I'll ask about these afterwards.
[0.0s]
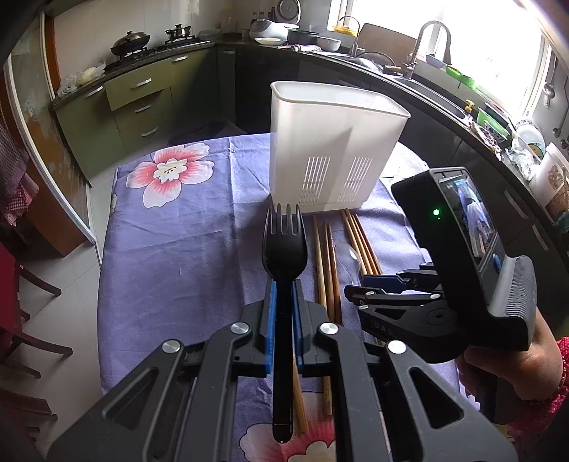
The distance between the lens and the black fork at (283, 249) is 13.2 centimetres.
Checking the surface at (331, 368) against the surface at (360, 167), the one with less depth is the surface at (331, 368).
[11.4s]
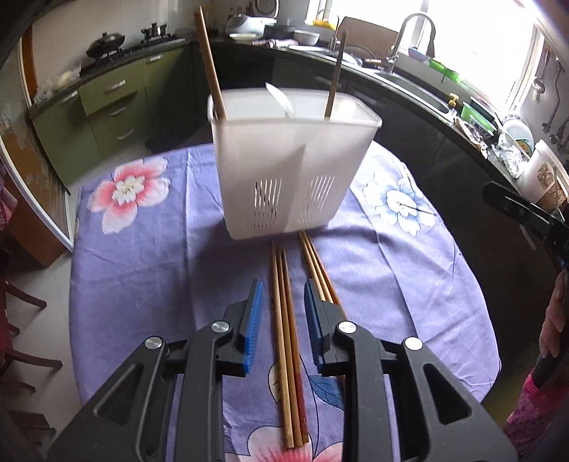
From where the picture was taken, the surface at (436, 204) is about 68.7 centimetres away.
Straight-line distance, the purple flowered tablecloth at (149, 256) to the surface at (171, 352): 21.1 centimetres.
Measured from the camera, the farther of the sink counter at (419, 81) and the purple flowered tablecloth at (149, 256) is the sink counter.
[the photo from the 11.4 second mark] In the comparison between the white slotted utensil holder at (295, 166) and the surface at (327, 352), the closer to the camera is the surface at (327, 352).
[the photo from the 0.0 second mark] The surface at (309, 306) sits 9.9 centimetres from the camera.
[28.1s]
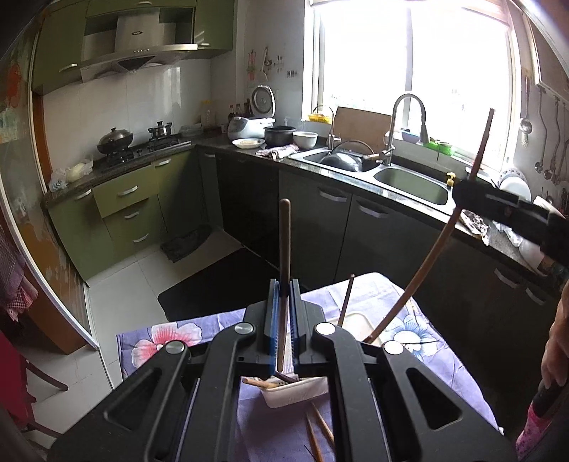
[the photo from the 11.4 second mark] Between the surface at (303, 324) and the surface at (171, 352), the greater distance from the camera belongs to the surface at (303, 324).
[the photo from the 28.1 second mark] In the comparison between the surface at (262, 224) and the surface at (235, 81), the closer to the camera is the surface at (262, 224).
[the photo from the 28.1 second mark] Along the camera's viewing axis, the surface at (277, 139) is 125.4 centimetres out.
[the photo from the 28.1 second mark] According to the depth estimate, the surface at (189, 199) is 169.6 centimetres from the camera.
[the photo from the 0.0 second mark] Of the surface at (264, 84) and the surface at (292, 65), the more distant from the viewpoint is the surface at (264, 84).
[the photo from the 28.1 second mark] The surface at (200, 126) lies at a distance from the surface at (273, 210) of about 137.8 centimetres.
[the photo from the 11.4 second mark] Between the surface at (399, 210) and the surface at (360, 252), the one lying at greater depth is the surface at (399, 210).
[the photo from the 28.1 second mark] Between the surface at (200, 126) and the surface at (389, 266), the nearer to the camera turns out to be the surface at (389, 266).
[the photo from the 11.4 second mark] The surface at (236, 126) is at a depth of 13.3 centimetres.
